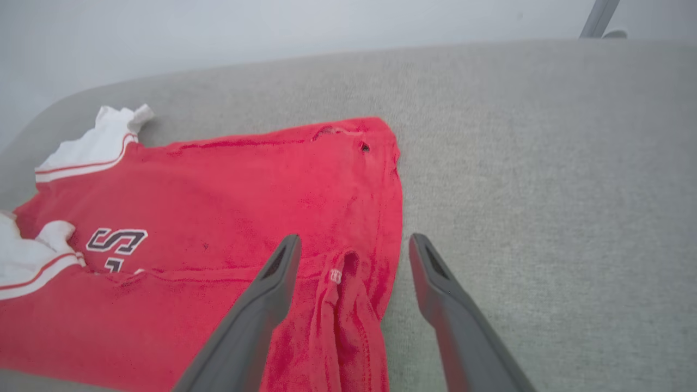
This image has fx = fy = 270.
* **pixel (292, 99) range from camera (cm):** 30.8
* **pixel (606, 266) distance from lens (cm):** 16.4
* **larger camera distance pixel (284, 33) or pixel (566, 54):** pixel (284, 33)
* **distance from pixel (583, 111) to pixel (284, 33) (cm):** 46.3
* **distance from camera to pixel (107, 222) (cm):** 25.2
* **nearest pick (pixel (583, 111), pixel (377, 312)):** pixel (377, 312)
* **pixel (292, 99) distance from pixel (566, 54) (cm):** 31.0
